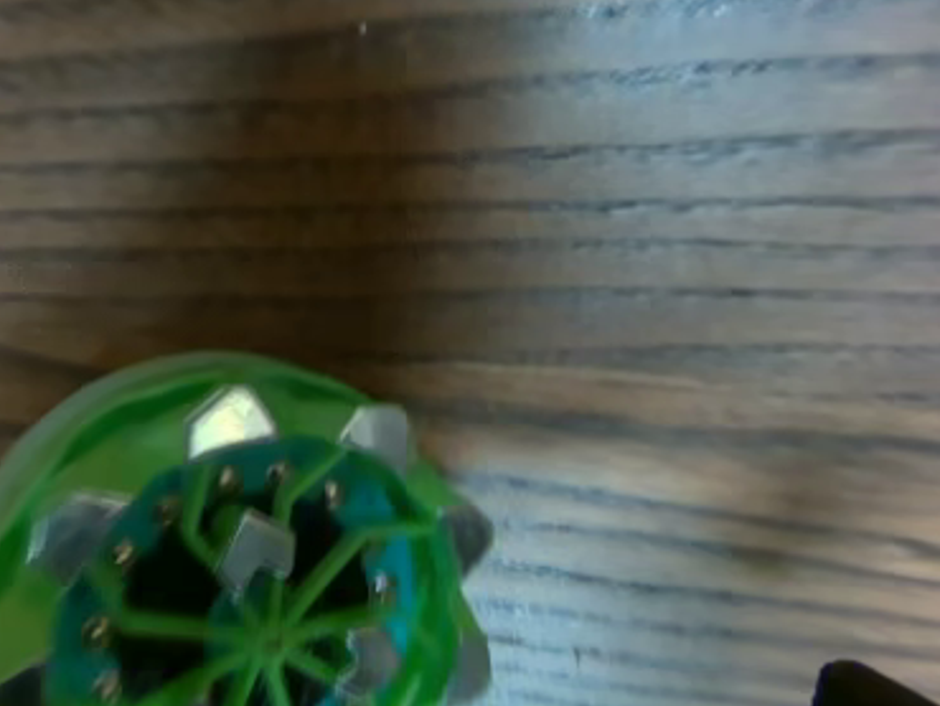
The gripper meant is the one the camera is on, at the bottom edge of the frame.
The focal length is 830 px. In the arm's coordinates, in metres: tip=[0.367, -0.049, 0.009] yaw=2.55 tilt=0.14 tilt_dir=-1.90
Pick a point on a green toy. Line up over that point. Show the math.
Green toy: pixel (222, 643)
Going straight down, the gripper lands at: (402, 688)
Offset right in the image ≈ -0.017 m
Offset up in the image ≈ 0.014 m
Image right, in the arm's axes = (cos(yaw), sin(yaw)) = (cos(2.55), sin(2.55)) = (-0.830, 0.558)
Image up, in the arm's axes = (-sin(yaw), cos(yaw)) = (-0.558, -0.830)
Move = offset right × image right + offset up × image up = -0.017 × (-0.830, 0.558) + 0.014 × (-0.558, -0.830) = (0.006, -0.021) m
New position = tip + move = (0.367, -0.049) + (0.006, -0.021) = (0.373, -0.070) m
Length of the move = √(0.006² + (-0.021)²) = 0.022 m
Lined up to begin with (within 0.02 m)? 0.022 ≥ 0.02, so no
